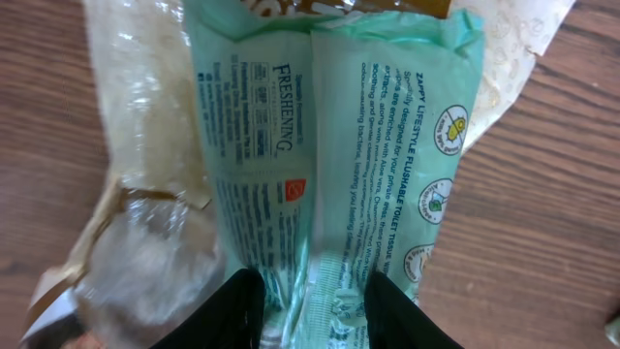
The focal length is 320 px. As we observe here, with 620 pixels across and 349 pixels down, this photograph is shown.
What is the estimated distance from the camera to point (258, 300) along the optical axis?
0.297 feet

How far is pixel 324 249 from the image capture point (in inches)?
3.74

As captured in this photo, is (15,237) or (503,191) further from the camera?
(15,237)

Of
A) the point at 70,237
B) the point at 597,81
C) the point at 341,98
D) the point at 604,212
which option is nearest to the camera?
the point at 341,98

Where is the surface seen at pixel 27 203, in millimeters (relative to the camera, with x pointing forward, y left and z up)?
(146, 133, -13)

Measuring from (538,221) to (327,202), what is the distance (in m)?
0.104

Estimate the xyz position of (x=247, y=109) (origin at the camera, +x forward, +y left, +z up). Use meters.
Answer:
(0.089, 0.018, 0.019)

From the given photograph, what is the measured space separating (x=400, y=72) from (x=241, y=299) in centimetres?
7.3

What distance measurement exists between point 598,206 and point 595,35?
0.229 ft

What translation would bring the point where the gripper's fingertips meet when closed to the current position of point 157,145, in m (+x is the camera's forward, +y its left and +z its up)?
(0.036, 0.063, 0.046)

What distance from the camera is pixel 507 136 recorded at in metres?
0.122

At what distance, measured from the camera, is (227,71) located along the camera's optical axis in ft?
0.287

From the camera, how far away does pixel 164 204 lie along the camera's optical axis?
141 millimetres

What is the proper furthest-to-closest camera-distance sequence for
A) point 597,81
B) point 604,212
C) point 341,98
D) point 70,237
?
point 70,237 → point 604,212 → point 597,81 → point 341,98

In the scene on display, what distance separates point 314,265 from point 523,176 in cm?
9.6

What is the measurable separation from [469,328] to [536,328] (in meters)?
0.033

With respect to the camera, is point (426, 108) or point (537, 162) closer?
point (426, 108)

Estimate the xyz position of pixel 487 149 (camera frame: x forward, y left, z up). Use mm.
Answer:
(124, -70, 10)

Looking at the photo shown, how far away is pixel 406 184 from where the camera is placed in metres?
0.092

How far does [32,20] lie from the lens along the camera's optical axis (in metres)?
0.114

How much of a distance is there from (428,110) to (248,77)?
51 millimetres

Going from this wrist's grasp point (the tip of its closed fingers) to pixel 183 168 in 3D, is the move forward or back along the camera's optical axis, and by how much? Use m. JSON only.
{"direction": "forward", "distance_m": 0.039}

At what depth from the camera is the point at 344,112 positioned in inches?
3.44

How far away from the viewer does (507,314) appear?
0.157 meters

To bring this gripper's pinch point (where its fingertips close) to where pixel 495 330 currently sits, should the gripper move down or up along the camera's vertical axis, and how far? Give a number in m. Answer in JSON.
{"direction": "down", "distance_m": 0.047}

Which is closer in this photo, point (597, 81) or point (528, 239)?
point (597, 81)

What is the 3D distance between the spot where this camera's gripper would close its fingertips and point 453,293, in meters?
0.095
